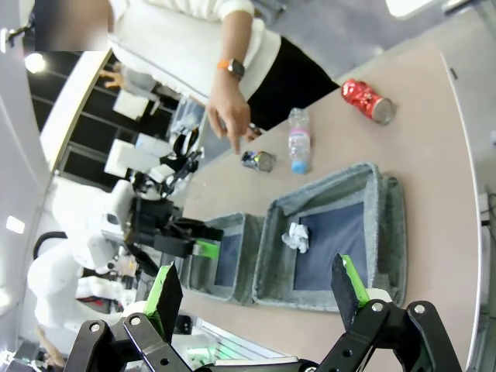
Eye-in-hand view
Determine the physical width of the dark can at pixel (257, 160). 53 mm.
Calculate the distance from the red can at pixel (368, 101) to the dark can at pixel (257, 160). 351 mm.
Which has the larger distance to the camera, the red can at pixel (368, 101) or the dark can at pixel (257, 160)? The dark can.
